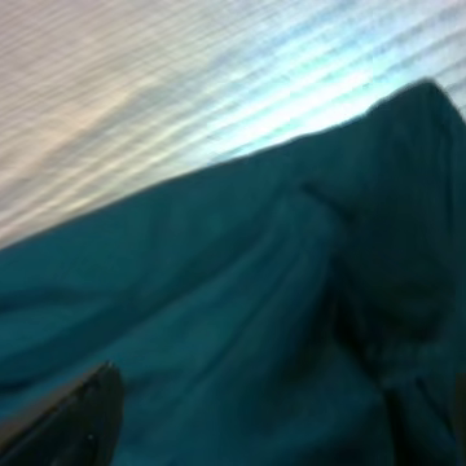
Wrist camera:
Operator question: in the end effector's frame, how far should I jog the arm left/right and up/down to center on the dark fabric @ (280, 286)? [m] Go 0.003 m to the left and 0.039 m down.
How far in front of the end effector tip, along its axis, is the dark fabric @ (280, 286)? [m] Around 0.105 m forward.
